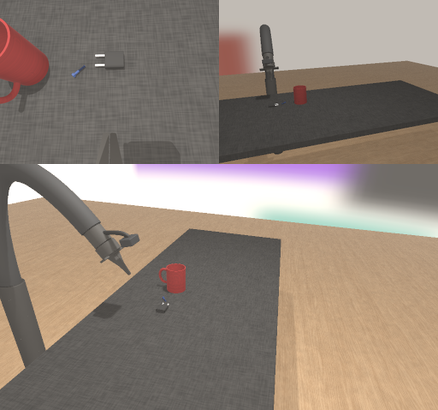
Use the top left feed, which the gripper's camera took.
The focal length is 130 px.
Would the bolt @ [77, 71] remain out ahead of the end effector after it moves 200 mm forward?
no
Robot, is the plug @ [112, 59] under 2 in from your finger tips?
no
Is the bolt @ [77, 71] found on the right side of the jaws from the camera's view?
no
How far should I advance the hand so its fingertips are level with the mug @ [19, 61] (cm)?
approximately 9.6 cm
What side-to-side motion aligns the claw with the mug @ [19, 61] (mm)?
left 125 mm
